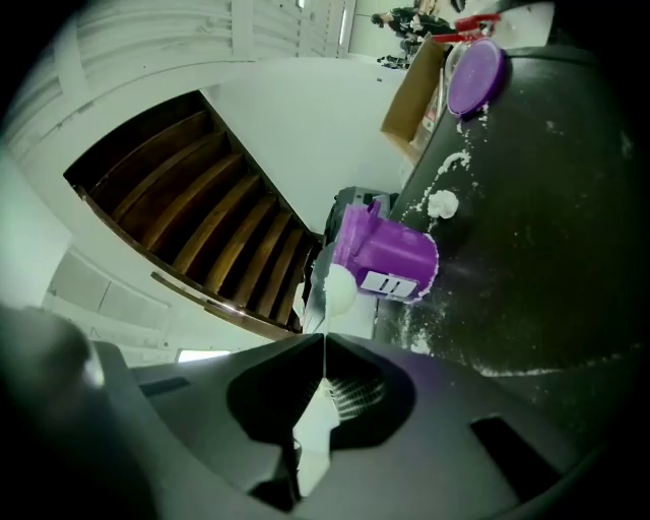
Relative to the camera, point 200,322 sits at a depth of 1.56m.
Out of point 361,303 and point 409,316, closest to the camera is point 409,316.
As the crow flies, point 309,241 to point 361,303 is 1.66m.
